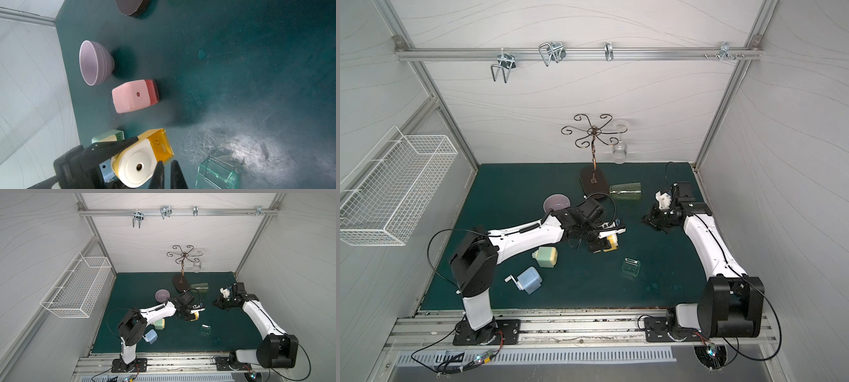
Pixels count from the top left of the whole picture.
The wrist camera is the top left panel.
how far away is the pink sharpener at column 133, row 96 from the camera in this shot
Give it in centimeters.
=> Approx. 25 cm
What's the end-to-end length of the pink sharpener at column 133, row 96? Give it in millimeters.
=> Approx. 96 mm
